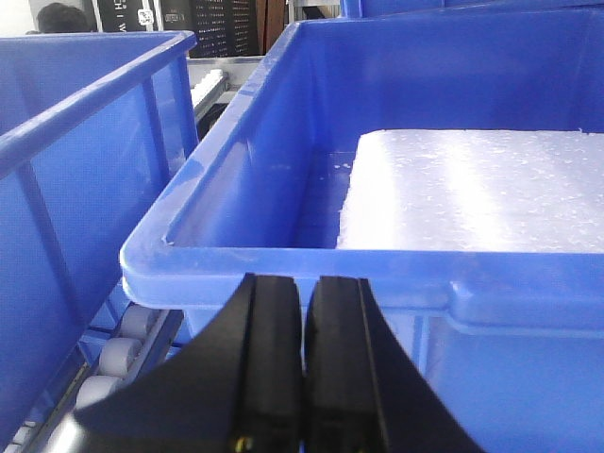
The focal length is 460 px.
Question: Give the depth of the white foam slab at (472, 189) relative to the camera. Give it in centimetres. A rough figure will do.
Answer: The estimated depth of the white foam slab at (472, 189) from the camera is 37 centimetres.

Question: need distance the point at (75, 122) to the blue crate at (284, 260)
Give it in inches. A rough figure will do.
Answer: Measured point to point, the point at (75, 122) and the blue crate at (284, 260) are 10 inches apart.

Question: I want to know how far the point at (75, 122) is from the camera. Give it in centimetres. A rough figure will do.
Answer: The point at (75, 122) lies at roughly 33 centimetres from the camera.

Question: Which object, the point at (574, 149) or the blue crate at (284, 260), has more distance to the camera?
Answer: For the point at (574, 149) versus the blue crate at (284, 260), the deeper object is the point at (574, 149).

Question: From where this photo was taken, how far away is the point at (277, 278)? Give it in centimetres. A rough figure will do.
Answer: From the viewpoint of this photo, the point at (277, 278) is 11 centimetres away.

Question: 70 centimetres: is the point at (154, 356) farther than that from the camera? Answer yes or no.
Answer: no

